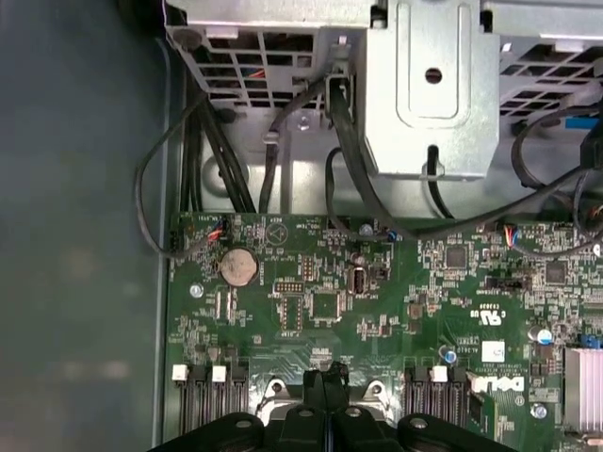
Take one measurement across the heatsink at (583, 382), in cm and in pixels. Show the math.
Physical size: about 4.5 cm
Endpoints: (583, 349), (583, 432)
Size in pixels = 432 - 349 = 83 px
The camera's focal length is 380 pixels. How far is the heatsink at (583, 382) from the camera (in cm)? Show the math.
Depth = focal length * physical size / size in pixels = 380 * 4.5 / 83 = 20.6 cm
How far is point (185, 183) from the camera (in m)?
0.227
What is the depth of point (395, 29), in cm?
13.4
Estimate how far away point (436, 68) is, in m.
0.134
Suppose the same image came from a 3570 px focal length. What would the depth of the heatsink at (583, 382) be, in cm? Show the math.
Depth = focal length * physical size / size in pixels = 3570 * 4.5 / 83 = 193.6 cm
